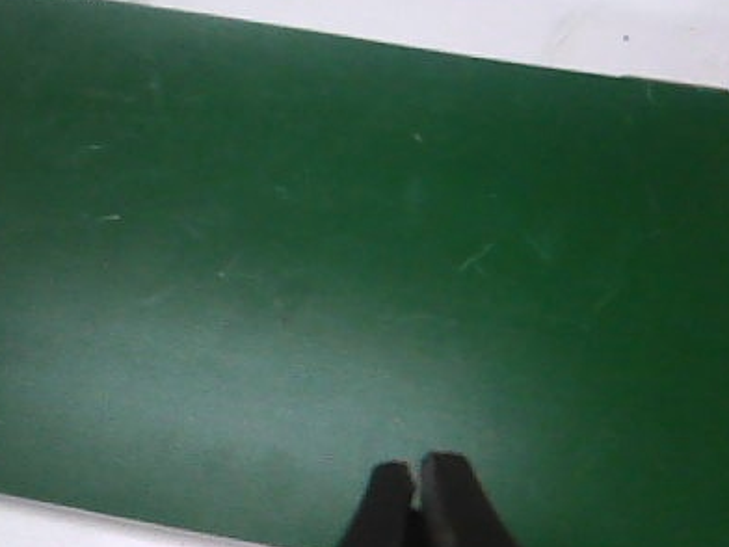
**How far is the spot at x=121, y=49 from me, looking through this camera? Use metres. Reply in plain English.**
Along the camera's viewing axis, the spot at x=121, y=49 is 0.283 m out.

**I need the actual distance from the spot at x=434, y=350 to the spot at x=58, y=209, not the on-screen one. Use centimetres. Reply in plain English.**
From the spot at x=434, y=350 to the spot at x=58, y=209 it is 11.6 cm.

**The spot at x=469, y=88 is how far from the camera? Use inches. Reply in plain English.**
Measured from the camera, the spot at x=469, y=88 is 10.6 in away.

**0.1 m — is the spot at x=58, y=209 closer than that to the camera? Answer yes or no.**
no

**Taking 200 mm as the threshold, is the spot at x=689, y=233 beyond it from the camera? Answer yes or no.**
yes

